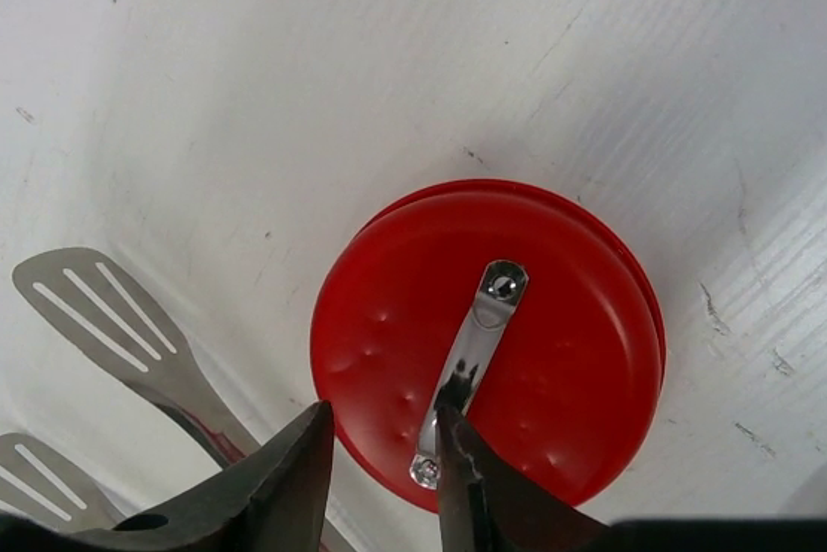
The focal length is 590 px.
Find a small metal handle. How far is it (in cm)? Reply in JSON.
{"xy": [502, 287], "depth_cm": 15.2}
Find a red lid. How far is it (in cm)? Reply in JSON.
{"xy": [565, 399], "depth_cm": 16.2}
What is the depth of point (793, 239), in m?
0.151
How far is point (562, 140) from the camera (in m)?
0.160
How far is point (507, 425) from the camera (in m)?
0.170
